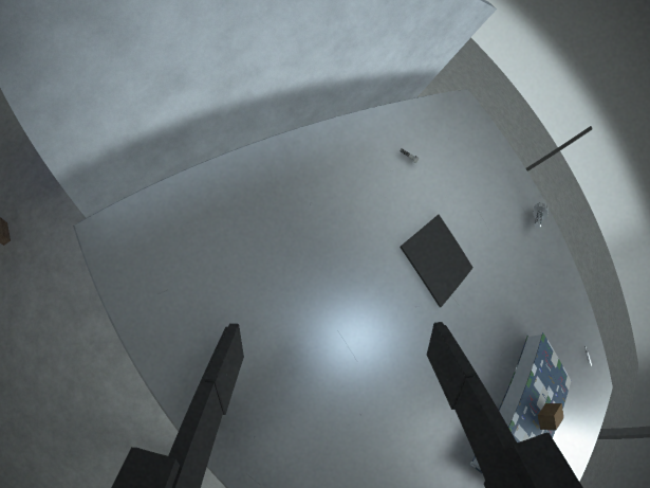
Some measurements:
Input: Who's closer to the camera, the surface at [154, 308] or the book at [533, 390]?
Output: Closer: the surface at [154, 308]
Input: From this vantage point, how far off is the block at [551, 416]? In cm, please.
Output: Roughly 23.6 centimetres from the viewpoint.
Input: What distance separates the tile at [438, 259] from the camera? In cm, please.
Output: Depth: 29.0 centimetres.
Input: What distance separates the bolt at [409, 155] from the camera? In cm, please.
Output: Close to 32.3 centimetres.
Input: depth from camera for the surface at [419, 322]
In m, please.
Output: Close to 0.261 metres.
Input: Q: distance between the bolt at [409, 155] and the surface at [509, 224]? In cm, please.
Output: 19.4 centimetres
